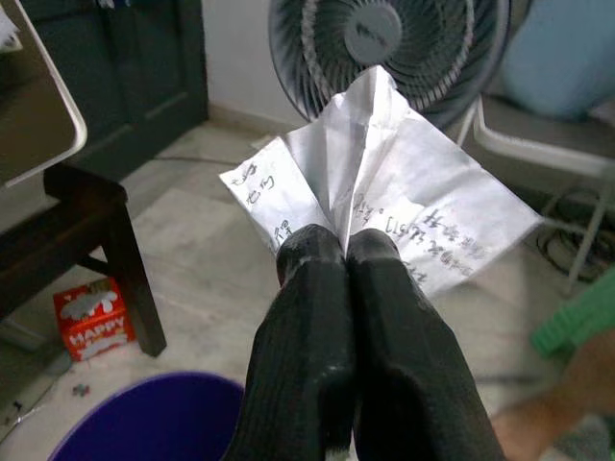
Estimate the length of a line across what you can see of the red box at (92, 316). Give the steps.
True size ≈ 15.3 cm
Edge pixels: (82, 285), (104, 351)
Size in pixels = √((104 − 82)² + (351 − 285)²) = 70 px
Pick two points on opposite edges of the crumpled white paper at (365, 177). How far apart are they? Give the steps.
True size ≈ 6.5 cm
Edge pixels: (322, 116), (445, 289)
Size in pixels = √((445 − 322)² + (289 − 116)²) = 212 px
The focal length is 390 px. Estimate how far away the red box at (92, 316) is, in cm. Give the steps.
Distance = focal length × true size / size in pixels = 390 × 15.3 / 70 = 85.2 cm
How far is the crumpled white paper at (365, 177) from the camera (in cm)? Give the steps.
Distance = focal length × true size / size in pixels = 390 × 6.5 / 212 = 12.0 cm
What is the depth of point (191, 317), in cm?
92.8
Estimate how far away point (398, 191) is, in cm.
11.9
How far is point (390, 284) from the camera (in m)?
0.07
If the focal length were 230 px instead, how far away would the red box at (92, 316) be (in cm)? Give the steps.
Distance = focal length × true size / size in pixels = 230 × 15.3 / 70 = 50.3 cm
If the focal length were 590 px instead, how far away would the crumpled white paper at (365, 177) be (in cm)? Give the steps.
Distance = focal length × true size / size in pixels = 590 × 6.5 / 212 = 18.1 cm
